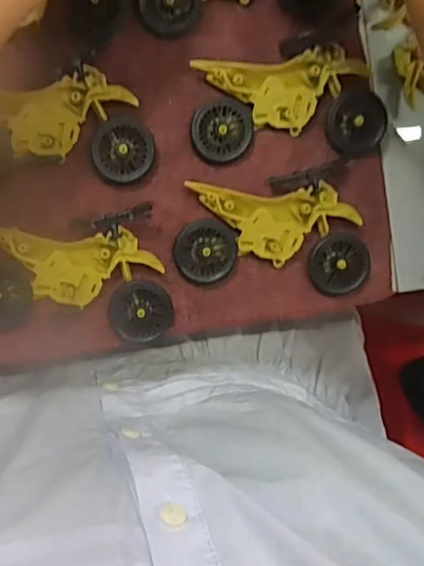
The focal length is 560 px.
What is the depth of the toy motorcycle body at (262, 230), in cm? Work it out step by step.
Endpoints: (184, 182), (362, 224)
True size ≈ 11.1 cm
Size in the image = sqrt((362 - 184)^2 + (224 - 182)^2) = 183 px
Depth = focal length * true size / size in the image = 560 * 11.1 / 183 = 34.0 cm
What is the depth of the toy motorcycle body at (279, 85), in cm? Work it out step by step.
Endpoints: (206, 82), (365, 63)
True size ≈ 9.6 cm
Size in the image = sqrt((365 - 206)^2 + (82 - 63)^2) = 160 px
Depth = focal length * true size / size in the image = 560 * 9.6 / 160 = 33.6 cm
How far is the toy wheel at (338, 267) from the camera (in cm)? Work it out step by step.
Endpoints: (338, 231), (338, 296)
True size ≈ 4.1 cm
Size in the image = 296 - 231 = 65 px
Depth = focal length * true size / size in the image = 560 * 4.1 / 65 = 35.3 cm
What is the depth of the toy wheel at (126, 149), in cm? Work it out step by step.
Endpoints: (124, 114), (124, 185)
True size ≈ 4.2 cm
Size in the image = 185 - 114 = 71 px
Depth = focal length * true size / size in the image = 560 * 4.2 / 71 = 33.1 cm
